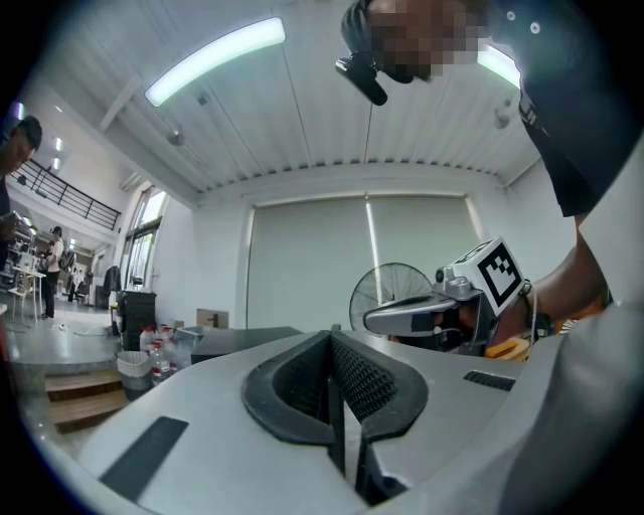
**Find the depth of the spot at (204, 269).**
191.8 centimeters

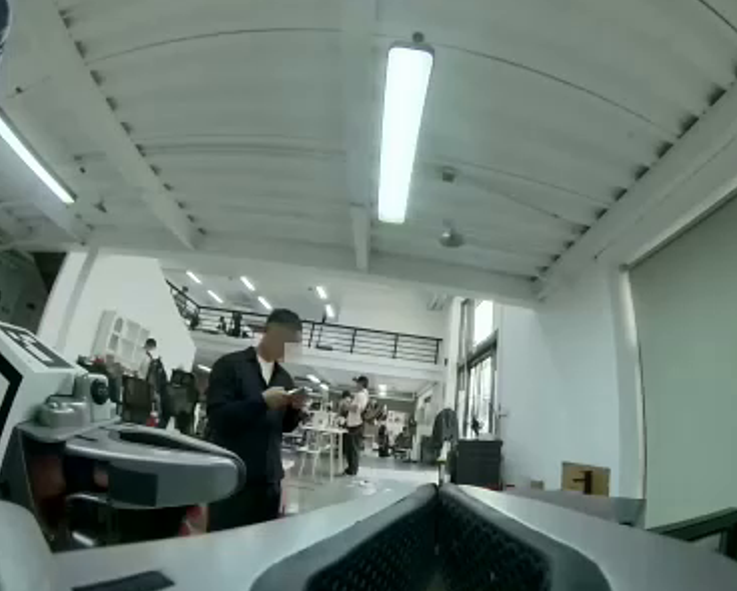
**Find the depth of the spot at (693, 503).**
83.9 centimeters

